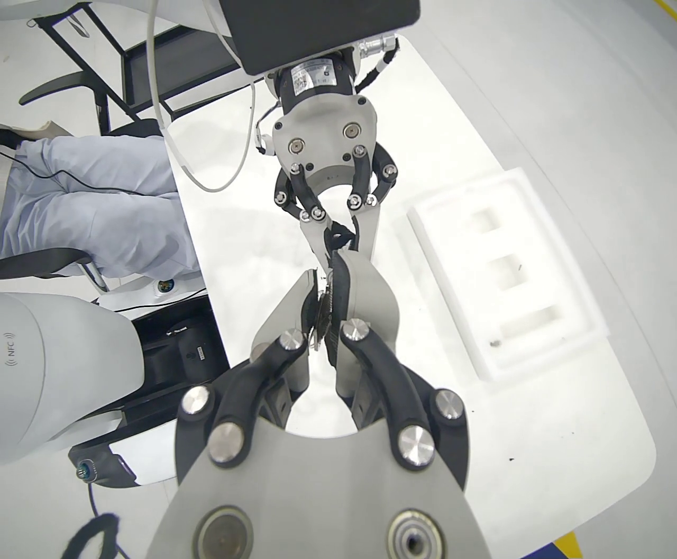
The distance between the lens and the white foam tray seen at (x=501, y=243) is 40.3 centimeters.
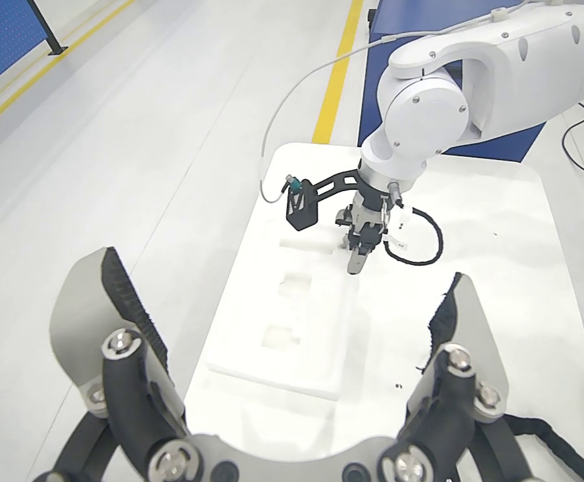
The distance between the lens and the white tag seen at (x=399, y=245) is 58.3 centimeters.
